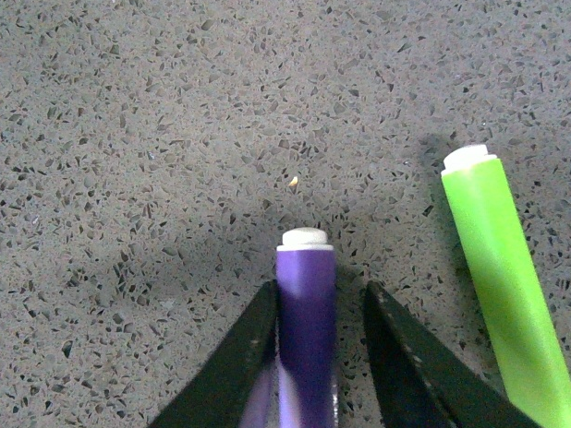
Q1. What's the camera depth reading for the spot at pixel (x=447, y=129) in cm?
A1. 11.2 cm

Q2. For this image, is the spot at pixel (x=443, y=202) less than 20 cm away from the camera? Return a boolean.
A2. true

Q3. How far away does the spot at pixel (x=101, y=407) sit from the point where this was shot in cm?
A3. 10.2 cm

